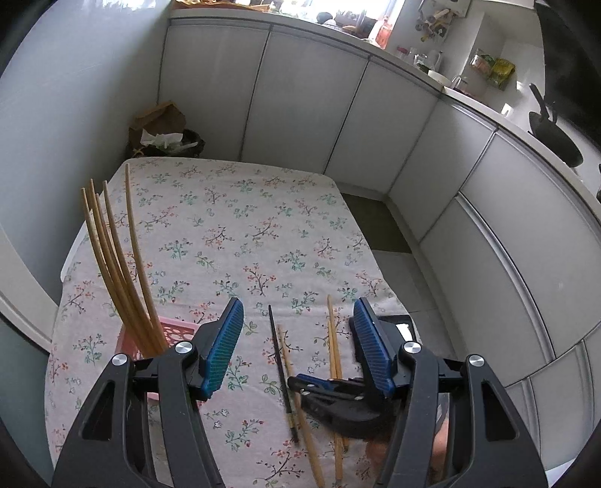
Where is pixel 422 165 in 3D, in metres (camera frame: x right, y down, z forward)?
(0.586, -0.387, 0.951)

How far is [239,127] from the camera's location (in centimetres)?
84.6

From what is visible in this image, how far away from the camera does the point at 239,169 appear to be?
53.5cm

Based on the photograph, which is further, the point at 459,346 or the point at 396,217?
the point at 396,217

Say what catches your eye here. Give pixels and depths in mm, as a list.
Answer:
- pink basket (176, 330): 185 mm

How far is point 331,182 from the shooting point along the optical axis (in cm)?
61.9

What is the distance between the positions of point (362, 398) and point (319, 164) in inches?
40.39

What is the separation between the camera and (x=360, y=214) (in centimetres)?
114.3

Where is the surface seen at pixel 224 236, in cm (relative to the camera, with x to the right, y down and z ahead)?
(-13.3, -1.7, 39.4)

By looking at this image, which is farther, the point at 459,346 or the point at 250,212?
the point at 459,346

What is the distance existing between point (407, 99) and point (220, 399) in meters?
1.177

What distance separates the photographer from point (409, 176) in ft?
3.446

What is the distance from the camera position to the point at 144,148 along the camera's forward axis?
533 mm

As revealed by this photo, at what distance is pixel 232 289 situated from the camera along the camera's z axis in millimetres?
331

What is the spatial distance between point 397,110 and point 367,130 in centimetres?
18.1

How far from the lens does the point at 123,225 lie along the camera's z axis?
330 millimetres

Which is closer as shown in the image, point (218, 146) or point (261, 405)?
point (261, 405)

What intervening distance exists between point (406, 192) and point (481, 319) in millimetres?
719
